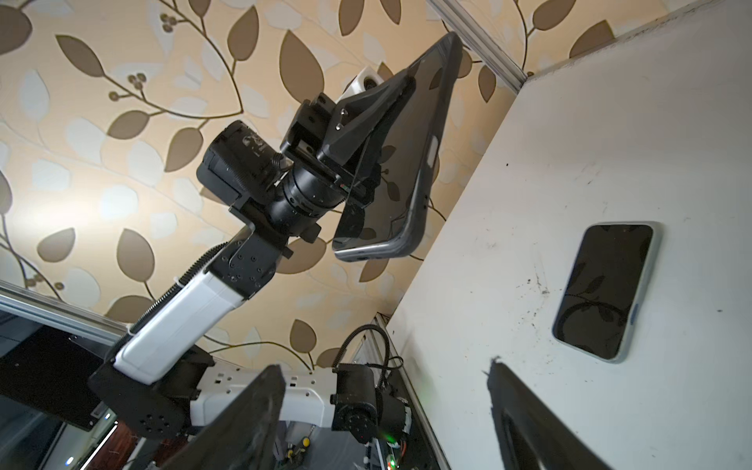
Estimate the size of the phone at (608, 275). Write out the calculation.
Physical size ~ 15.1 cm
Endpoints: (585, 352), (626, 222)
Size in the image = sqrt((626 - 585)**2 + (352 - 222)**2) = 136 px
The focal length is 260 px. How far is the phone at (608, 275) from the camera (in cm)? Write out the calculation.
Distance = focal length * physical size / size in the image = 260 * 15.1 / 136 = 28.9 cm
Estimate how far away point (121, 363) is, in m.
0.303
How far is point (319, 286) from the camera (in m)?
0.714
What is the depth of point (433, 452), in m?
0.394
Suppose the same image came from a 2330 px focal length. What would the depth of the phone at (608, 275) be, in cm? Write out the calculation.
Distance = focal length * physical size / size in the image = 2330 * 15.1 / 136 = 258.7 cm
